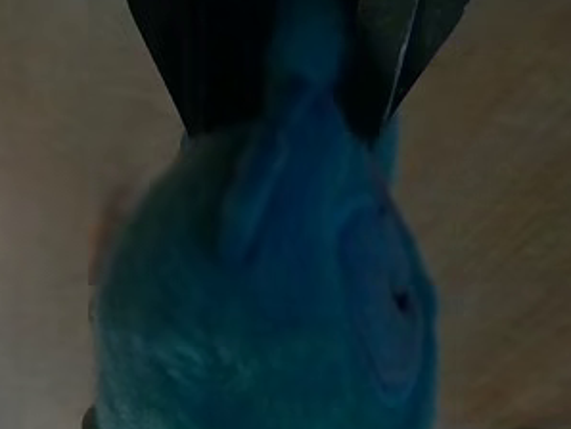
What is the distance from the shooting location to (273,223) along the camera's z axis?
6.9 centimetres

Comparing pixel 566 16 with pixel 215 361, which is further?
pixel 566 16

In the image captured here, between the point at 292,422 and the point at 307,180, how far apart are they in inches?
0.90

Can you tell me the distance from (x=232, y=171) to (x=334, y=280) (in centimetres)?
1.4

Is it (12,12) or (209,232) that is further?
(12,12)

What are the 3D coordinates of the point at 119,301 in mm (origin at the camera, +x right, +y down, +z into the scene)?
(-17, 9, 77)

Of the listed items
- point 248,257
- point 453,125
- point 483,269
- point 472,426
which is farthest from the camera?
point 472,426

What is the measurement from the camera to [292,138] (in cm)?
7.1

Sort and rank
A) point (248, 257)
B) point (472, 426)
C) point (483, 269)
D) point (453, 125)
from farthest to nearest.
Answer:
point (472, 426), point (483, 269), point (453, 125), point (248, 257)

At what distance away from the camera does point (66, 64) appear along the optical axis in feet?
0.68

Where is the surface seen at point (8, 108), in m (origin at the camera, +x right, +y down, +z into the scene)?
(-0.081, -0.031, 0.215)

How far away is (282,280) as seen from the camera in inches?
2.75

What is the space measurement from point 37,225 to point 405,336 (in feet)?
0.67

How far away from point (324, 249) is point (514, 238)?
256mm

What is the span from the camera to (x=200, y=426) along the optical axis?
7.1 cm

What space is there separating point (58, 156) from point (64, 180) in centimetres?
1.2

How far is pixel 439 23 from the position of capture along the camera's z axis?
0.08 meters

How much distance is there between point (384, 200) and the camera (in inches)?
3.18

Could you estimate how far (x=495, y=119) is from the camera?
0.26 meters

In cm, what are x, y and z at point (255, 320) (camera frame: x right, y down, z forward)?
(-0.3, 1.0, 6.9)

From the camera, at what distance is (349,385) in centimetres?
7.3

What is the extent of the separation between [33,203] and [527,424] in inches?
15.01

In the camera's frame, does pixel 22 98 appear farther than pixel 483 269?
No
